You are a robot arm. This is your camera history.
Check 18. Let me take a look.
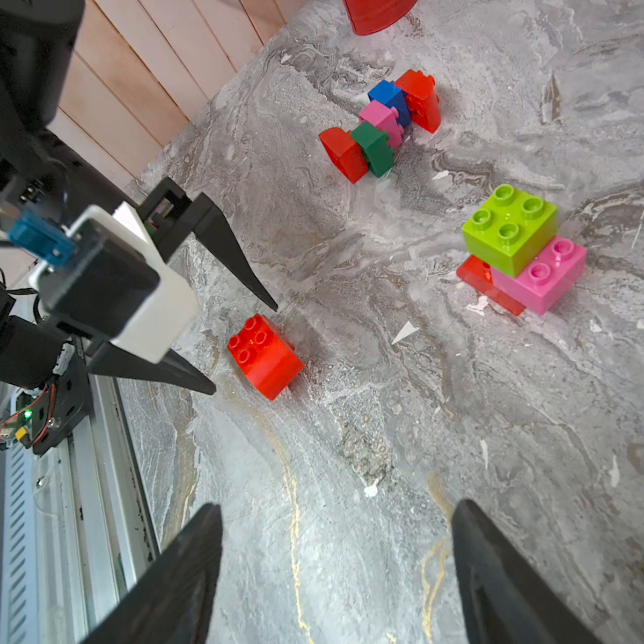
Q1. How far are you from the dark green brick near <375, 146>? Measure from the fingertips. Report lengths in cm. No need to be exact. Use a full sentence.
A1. The Euclidean distance from the gripper fingertips to the dark green brick near <375, 146> is 28 cm.

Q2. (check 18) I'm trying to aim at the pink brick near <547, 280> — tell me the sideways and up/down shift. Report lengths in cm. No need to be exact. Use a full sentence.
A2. Centering the claw on the pink brick near <547, 280> means moving it 10 cm to the right and 3 cm up.

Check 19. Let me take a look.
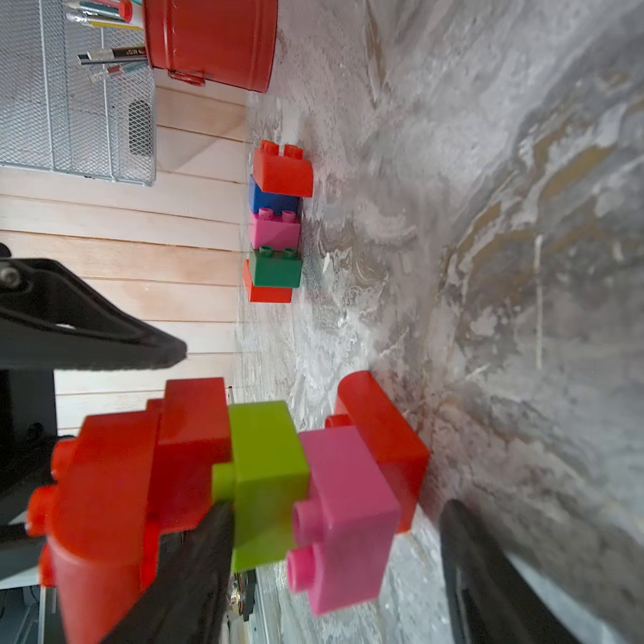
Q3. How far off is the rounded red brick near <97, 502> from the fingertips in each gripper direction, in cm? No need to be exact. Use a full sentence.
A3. My fingers reach the rounded red brick near <97, 502> once I move 6 cm to the left, 1 cm up and 1 cm back.

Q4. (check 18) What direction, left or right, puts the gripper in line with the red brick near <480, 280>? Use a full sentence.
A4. The side of the gripper that the red brick near <480, 280> is on is the right.

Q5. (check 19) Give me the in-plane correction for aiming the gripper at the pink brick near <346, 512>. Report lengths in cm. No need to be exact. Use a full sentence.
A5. For a straight-on approach to the pink brick near <346, 512>, shift the end effector 0 cm to the right and 1 cm up.

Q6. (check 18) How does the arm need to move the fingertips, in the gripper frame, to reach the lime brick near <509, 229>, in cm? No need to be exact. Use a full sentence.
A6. The arm brings its fingertips to the lime brick near <509, 229> by translating the gripper 8 cm to the right, 5 cm up and 11 cm forward.

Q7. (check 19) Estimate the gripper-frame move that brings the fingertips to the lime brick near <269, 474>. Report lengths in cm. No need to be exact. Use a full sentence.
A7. The three-part move needed to put the fingertips on the lime brick near <269, 474> is 2 cm to the left, 1 cm up and 0 cm forward.

